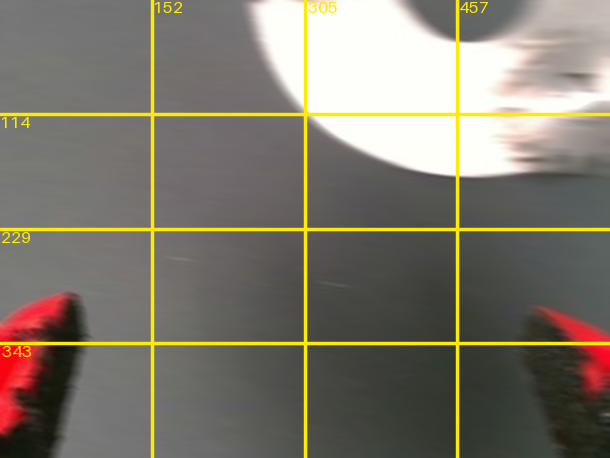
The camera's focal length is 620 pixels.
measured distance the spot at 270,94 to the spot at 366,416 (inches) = 4.4
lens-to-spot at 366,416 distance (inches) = 8.3
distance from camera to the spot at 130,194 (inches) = 8.2
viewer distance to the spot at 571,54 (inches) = 7.9
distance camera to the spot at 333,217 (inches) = 8.2
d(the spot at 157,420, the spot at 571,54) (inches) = 7.2
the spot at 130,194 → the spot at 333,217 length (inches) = 2.7
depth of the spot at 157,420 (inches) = 8.3
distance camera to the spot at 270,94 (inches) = 8.2
